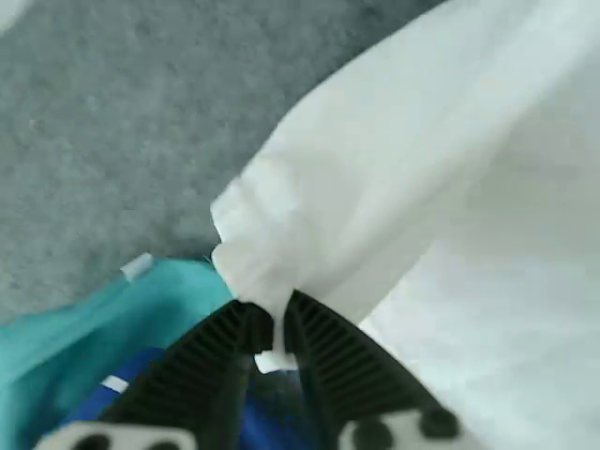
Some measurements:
[INFO] sensor-to-surface at 511,162 distance (cm): 16.1
[INFO] point-to-point distance the surface at 511,162–the surface at 486,192 (cm): 1.4
[INFO] estimated depth of the surface at 202,184 (cm): 22.2
[INFO] distance camera to the surface at 88,146 (cm): 24.9
[INFO] farther item, the surface at 474,305 vs the surface at 32,245: surface at 32,245
[INFO] viewer distance to the surface at 213,272 (cm): 20.4
[INFO] depth at the surface at 486,192 (cm): 16.6
